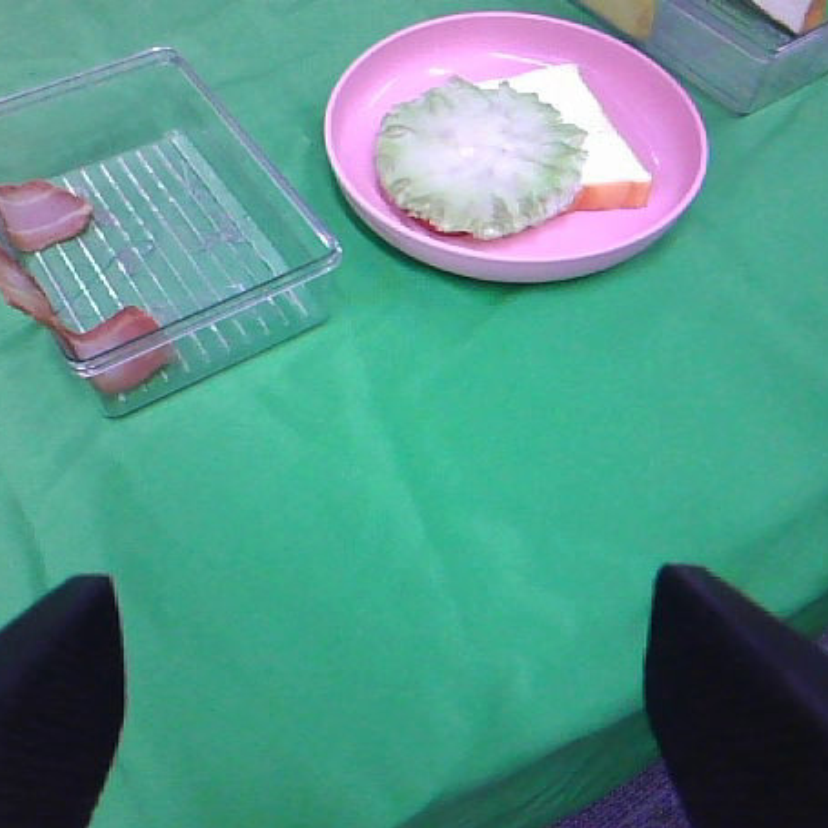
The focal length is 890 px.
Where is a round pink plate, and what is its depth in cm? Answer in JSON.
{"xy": [477, 46], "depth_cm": 55.9}
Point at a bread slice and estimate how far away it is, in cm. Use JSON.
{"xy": [617, 182], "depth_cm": 48.5}
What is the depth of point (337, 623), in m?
0.362
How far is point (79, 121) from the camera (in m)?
0.500
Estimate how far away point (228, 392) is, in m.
0.427
